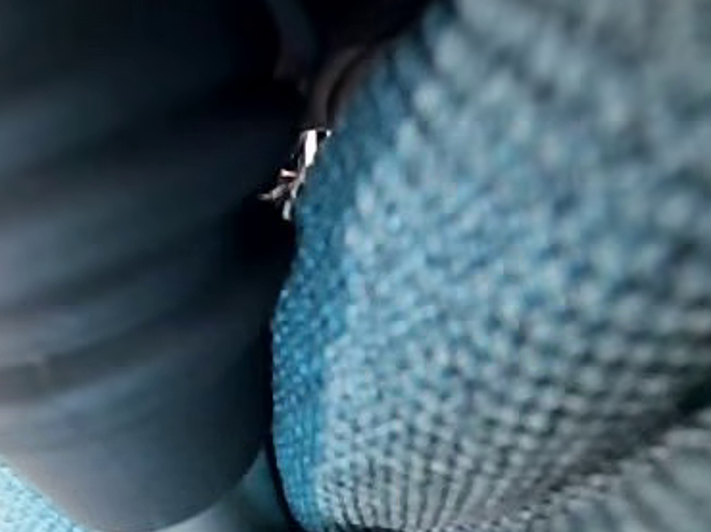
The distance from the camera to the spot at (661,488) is 5 cm.
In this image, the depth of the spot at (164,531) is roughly 7 cm.
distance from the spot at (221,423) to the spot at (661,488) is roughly 5 cm
